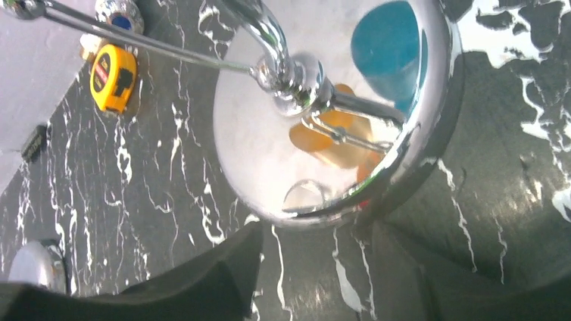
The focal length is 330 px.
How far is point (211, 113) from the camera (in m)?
0.24
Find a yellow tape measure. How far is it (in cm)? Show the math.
Position in the image: (114, 63)
Opposite edges: (104, 111), (120, 48)
Apparent span = sqrt((120 - 104)^2 + (111 - 48)^2) = 65 px
Real span ≈ 6.1 cm
Distance from the camera = focal length * real span / apparent span = 330 * 6.1 / 65 = 31.0 cm
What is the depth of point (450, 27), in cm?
13.5
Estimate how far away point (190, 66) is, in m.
0.26
